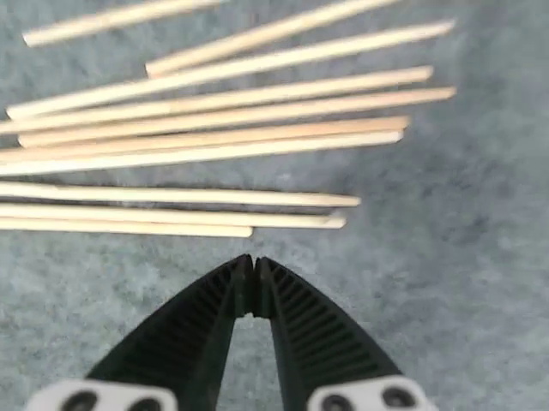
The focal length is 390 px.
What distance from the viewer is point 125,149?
185mm

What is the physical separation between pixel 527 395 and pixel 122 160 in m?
0.28

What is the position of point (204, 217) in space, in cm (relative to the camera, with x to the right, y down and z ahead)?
(-3.3, 0.9, 19.5)

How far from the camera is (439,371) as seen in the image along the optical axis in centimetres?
22.9

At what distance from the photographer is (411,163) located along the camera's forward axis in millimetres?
204

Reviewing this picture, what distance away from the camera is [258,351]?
21.4 cm

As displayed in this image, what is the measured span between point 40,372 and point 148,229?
0.314 feet

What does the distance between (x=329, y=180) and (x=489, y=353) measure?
14.5 cm

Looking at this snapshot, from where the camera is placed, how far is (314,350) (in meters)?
0.09

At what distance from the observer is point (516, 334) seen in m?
0.23

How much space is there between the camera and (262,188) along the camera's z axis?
19.8 cm

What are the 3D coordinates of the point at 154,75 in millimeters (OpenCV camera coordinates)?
(-53, -58, 182)

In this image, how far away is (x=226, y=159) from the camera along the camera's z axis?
19.2 cm

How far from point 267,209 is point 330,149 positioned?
0.04 meters

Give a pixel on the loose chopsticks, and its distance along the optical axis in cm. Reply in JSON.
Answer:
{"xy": [214, 142], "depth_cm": 18.8}
